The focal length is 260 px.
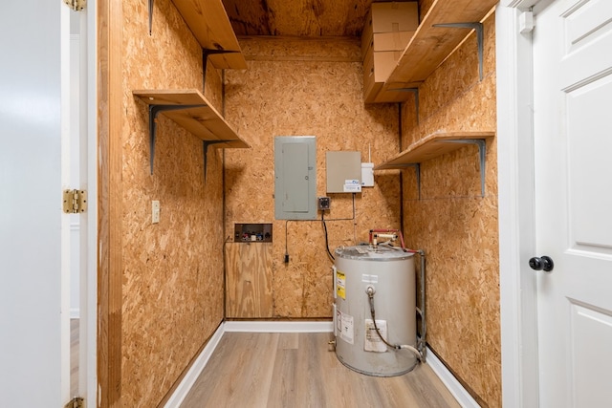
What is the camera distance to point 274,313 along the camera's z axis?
259 centimetres

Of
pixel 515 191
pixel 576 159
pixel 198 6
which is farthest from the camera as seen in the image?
pixel 198 6

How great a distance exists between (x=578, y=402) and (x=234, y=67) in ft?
10.0

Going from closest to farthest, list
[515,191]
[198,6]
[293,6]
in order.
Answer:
[515,191] → [198,6] → [293,6]

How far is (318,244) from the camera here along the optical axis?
8.59 ft

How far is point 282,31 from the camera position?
2.60m

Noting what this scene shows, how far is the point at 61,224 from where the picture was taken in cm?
102

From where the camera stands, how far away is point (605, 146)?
919 millimetres

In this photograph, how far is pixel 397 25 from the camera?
222cm

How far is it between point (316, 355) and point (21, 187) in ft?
6.95

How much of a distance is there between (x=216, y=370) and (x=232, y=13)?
3.02 m

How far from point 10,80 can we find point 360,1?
2382 millimetres

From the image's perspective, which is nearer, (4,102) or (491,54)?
(4,102)

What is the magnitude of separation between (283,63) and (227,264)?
2.12 meters

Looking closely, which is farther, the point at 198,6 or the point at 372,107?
the point at 372,107

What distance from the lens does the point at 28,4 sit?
105 centimetres

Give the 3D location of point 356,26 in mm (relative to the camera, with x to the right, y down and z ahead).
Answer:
(493, -1746, 2547)

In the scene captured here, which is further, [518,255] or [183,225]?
[183,225]

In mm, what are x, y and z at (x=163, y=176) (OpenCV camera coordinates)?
(-839, -164, 1532)

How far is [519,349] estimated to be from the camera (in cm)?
118

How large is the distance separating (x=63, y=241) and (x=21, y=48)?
809mm

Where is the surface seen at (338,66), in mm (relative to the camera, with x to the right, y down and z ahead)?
(331, -1422, 2678)

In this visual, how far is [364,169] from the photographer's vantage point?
2.65m
